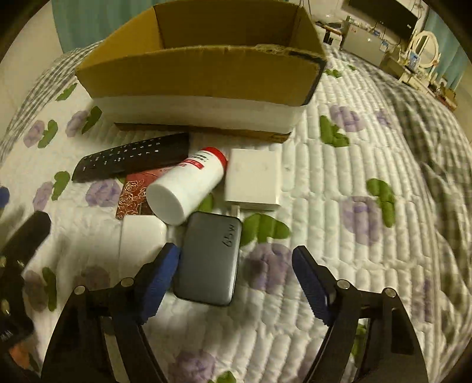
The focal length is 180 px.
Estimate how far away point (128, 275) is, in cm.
11.1
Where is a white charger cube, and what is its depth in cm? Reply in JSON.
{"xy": [253, 182], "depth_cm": 15.3}
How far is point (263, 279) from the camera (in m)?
0.136
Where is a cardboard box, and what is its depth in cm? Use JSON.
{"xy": [241, 65], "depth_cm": 9.5}
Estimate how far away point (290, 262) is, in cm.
13.8
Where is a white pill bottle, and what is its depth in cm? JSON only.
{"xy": [177, 193], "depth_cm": 11.4}
